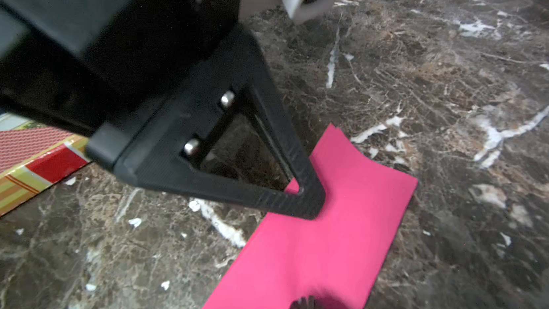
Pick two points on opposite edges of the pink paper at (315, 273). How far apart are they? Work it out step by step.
True span ~ 6.2 cm
Endpoints: (255, 232), (363, 306)
Apparent span = sqrt((363 - 255)**2 + (306 - 232)**2) = 131 px
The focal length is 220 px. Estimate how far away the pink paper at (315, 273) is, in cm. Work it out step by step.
Depth = focal length * true span / apparent span = 220 * 6.2 / 131 = 10.4 cm
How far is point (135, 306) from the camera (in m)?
0.110
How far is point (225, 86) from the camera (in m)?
0.082
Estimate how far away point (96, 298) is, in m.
0.113
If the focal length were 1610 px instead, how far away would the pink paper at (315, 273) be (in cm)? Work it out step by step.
Depth = focal length * true span / apparent span = 1610 * 6.2 / 131 = 76.2 cm
